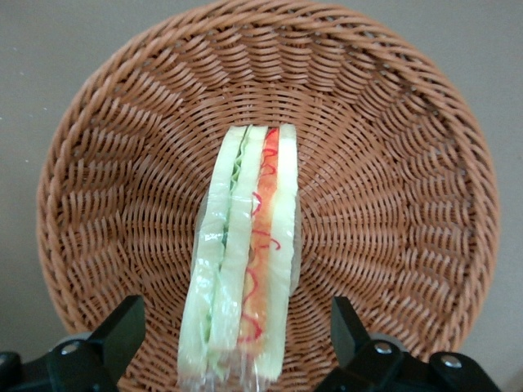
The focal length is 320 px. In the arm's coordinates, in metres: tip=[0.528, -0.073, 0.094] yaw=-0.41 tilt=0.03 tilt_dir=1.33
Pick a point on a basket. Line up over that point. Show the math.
Basket: pixel (398, 193)
Spot straight below the gripper: (240, 301)
Error right in the image ≈ 0.116 m
Error up in the image ≈ 0.045 m
Image right, in the arm's axes = (cos(yaw), sin(yaw)) = (cos(-0.41), sin(-0.41)) = (0.917, -0.399)
Image up, in the arm's axes = (-sin(yaw), cos(yaw)) = (0.399, 0.917)
Move = error right × image right + error up × image up = 0.116 × (0.917, -0.399) + 0.045 × (0.399, 0.917) = (0.124, -0.005) m
New position = tip + move = (0.528, -0.073) + (0.124, -0.005) = (0.652, -0.078) m
Length of the move = √(0.124² + (-0.005)²) = 0.124 m
Lined up before moving (within 0.02 m)? 0.124 ≥ 0.02, so no
